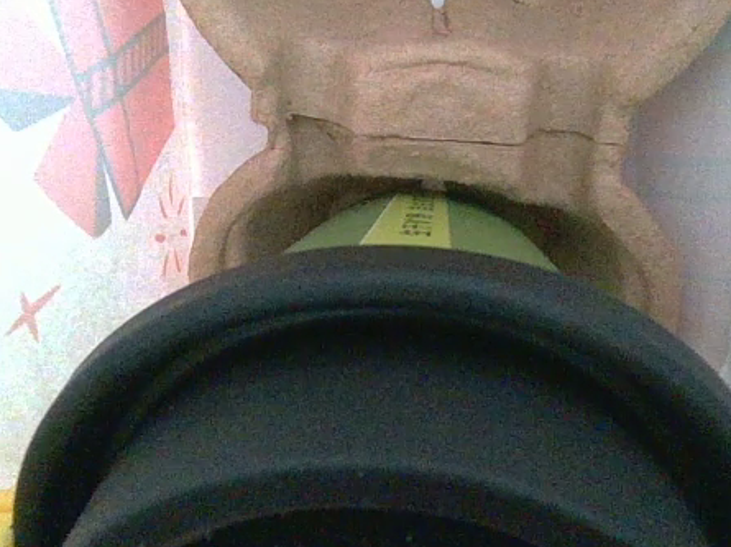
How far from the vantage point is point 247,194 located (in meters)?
0.125

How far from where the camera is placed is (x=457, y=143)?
0.390 feet

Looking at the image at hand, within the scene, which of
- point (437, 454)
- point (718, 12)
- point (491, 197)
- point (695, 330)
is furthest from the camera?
point (695, 330)

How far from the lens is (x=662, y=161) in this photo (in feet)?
0.511

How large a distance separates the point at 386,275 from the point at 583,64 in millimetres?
75

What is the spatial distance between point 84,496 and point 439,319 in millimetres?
46

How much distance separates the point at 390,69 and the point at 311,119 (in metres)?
0.018

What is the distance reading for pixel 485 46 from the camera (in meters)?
0.112

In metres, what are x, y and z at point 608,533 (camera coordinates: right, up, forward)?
(0.018, -0.020, 0.048)

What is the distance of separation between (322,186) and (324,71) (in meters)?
0.023

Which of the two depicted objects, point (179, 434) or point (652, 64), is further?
point (652, 64)

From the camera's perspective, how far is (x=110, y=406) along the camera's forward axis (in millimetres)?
66

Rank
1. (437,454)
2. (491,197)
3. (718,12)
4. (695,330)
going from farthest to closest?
(695,330), (491,197), (718,12), (437,454)

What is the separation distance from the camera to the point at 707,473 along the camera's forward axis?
0.209 feet

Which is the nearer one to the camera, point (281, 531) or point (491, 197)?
point (281, 531)

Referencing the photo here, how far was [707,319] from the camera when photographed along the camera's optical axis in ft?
0.561

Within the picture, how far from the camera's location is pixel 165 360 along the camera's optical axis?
6.4cm

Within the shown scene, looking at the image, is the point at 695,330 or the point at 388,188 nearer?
the point at 388,188

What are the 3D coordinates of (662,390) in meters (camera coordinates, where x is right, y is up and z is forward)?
(0.028, -0.011, 0.060)

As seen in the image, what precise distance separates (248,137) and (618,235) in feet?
0.306

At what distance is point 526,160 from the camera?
0.120 metres

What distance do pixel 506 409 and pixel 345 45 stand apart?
0.275ft

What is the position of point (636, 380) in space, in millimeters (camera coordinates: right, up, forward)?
(26, -10, 60)
